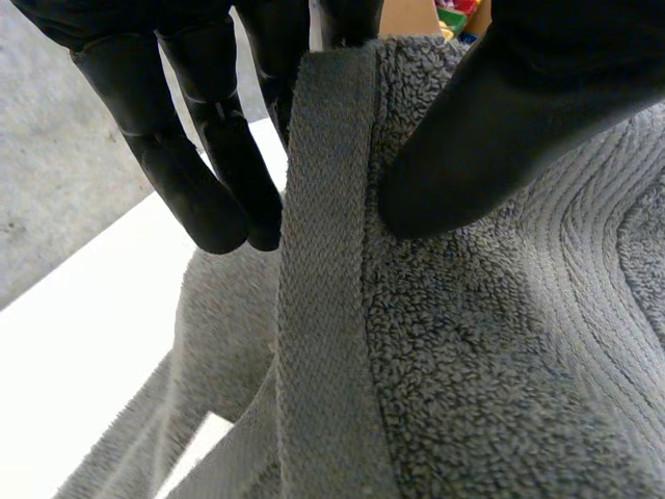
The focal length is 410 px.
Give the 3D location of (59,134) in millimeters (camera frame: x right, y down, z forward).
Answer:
(-398, -172, 588)

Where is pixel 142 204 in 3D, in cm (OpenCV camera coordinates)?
(-31.1, -7.9, 66.2)

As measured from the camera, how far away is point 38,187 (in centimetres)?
56.4

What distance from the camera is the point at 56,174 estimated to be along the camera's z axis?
583 mm

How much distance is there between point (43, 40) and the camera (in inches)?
22.75

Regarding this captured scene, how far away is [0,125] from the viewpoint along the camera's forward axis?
533 millimetres

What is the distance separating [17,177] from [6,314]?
18.9 cm

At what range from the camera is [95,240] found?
60.1 cm

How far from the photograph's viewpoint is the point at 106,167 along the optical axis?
0.641m

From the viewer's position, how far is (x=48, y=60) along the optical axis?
58.1 cm

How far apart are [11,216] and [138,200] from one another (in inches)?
7.06

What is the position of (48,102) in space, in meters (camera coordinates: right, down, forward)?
(-0.409, -0.216, 0.579)

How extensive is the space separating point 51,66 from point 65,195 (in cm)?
18.8

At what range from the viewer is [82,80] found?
618 mm

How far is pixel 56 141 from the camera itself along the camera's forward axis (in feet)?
1.920
